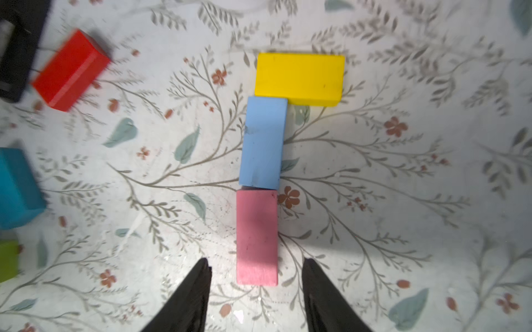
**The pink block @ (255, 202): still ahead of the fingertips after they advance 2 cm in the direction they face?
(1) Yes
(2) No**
(1)

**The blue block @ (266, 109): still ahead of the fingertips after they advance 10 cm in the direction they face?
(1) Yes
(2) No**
(2)

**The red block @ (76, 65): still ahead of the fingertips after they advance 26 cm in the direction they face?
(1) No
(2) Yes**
(1)

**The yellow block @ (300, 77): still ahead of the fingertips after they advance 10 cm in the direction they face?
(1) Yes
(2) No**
(2)

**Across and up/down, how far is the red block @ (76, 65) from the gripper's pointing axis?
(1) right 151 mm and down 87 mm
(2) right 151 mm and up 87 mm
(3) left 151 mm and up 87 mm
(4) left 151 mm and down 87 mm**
(3)

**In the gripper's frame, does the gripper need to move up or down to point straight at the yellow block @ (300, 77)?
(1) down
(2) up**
(2)

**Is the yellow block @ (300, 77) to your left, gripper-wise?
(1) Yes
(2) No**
(2)

